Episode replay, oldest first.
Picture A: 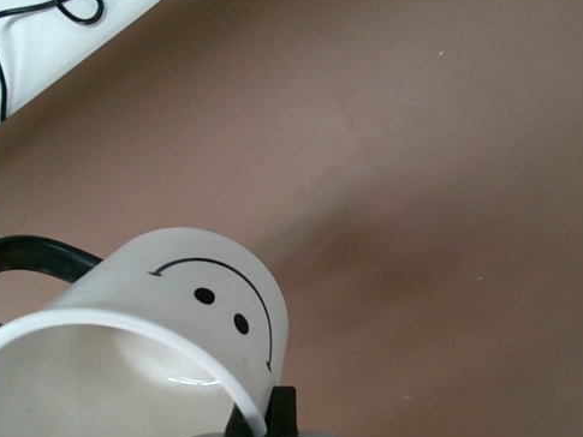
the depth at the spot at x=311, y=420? The distance between the camera and the spot at x=311, y=420 comes out to 502 millimetres.
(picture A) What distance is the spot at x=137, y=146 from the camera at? The range from the camera to the spot at x=137, y=146 is 500 millimetres.
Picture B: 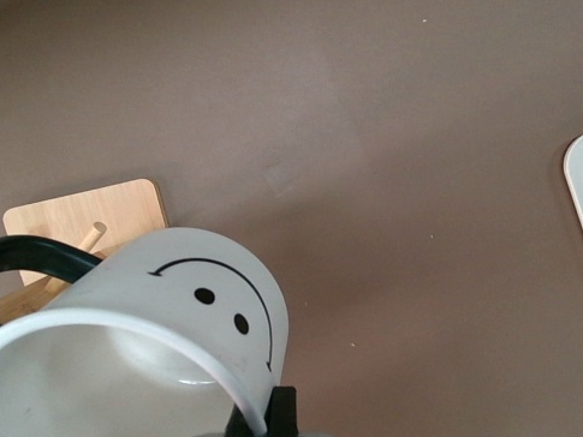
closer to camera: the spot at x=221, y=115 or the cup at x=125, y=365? Looking at the spot at x=221, y=115 and the cup at x=125, y=365, what sits nearer the lens is the cup at x=125, y=365.
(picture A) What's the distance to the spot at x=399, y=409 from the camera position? Seen from the camera, the spot at x=399, y=409 lies at a depth of 485 millimetres.
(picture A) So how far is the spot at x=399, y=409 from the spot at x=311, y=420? The Euclidean distance from the spot at x=399, y=409 to the spot at x=311, y=420 measures 96 millimetres.
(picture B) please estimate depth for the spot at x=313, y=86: Seen from the camera, the spot at x=313, y=86 lies at a depth of 479 millimetres.
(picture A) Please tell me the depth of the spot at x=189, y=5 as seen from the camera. Seen from the camera, the spot at x=189, y=5 lies at a depth of 476 millimetres.
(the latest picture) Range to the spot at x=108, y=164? The spot at x=108, y=164 appears at a camera distance of 483 millimetres.
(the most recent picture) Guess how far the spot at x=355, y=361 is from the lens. The distance between the camera and the spot at x=355, y=361 comes out to 514 millimetres.
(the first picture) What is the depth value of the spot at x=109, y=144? The camera sees the spot at x=109, y=144 at a depth of 505 millimetres.
